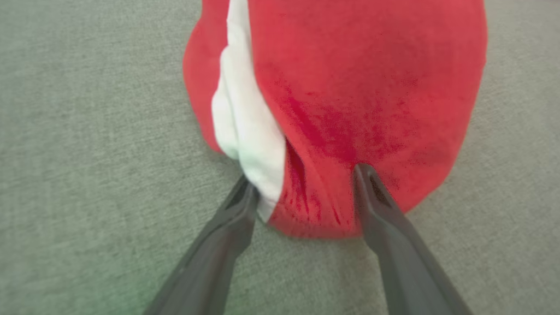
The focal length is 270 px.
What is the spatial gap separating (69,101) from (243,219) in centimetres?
11.2

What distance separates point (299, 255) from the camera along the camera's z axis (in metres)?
0.103

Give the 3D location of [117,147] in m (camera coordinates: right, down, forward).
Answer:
(-0.070, -0.005, 0.120)

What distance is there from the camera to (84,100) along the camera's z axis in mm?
134

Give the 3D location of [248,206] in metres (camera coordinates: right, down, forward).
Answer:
(-0.010, 0.016, 0.091)

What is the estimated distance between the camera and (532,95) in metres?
0.166

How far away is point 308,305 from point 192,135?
8.6cm

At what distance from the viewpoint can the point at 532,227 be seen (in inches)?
4.55

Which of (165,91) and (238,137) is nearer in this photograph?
(238,137)

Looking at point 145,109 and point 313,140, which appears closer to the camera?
point 313,140

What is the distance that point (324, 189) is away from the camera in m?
0.099

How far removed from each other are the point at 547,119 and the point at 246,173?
19.8 centimetres

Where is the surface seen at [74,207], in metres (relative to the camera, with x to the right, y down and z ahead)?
(-0.078, 0.019, 0.106)

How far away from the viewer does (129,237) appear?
10.1 cm

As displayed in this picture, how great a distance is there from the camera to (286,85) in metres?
0.099

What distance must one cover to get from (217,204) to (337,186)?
0.159 ft

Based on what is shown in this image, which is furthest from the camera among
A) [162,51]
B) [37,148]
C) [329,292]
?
[162,51]

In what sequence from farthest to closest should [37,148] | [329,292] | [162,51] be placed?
1. [162,51]
2. [37,148]
3. [329,292]

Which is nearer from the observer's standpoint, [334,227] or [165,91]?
[334,227]

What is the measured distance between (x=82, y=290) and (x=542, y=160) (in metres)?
0.225

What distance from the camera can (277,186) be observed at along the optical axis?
9.7cm

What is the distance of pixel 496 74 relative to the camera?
0.571ft

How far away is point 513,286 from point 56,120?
214 millimetres
